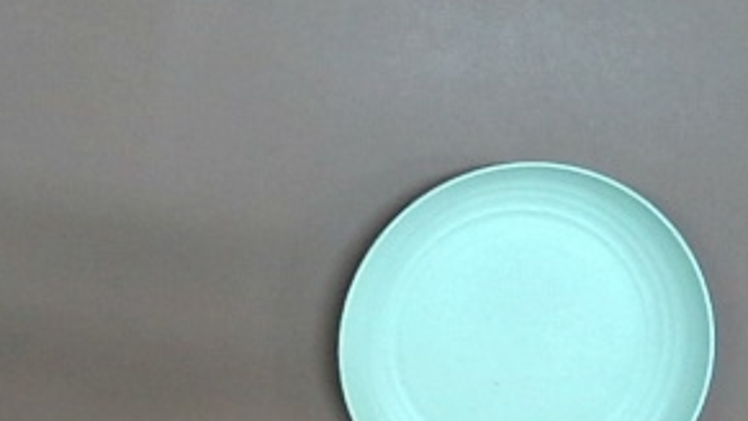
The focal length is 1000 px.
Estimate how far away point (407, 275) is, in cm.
60.0
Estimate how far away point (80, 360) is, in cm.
61.6
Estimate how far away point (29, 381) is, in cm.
61.8
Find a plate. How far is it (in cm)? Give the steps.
Position in the image: (528, 317)
Opposite edges: (340, 345), (713, 345)
Span in pixels = 713 − 340 = 373 px
Actual span ≈ 22.4 cm
Depth = focal length × actual span ÷ span in pixels = 1000 × 22.4 ÷ 373 = 60.1 cm
